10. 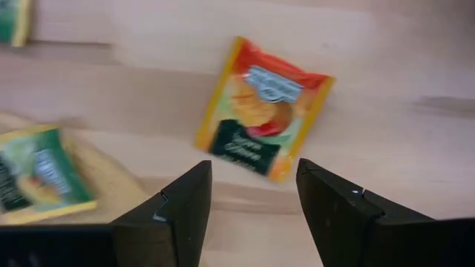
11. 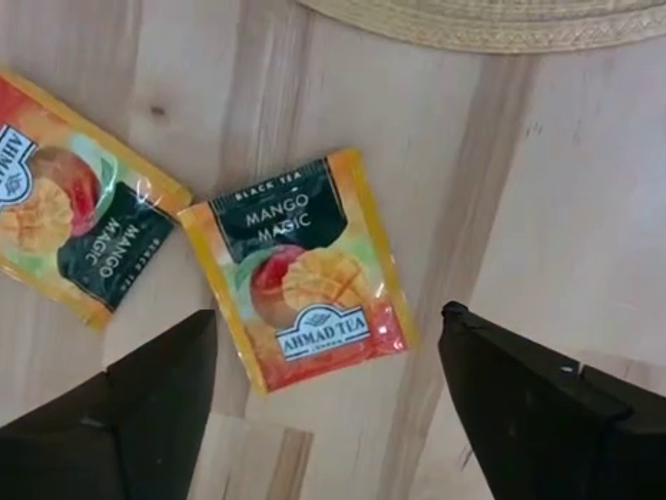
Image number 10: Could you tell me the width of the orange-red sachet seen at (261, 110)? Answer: 6.6 centimeters.
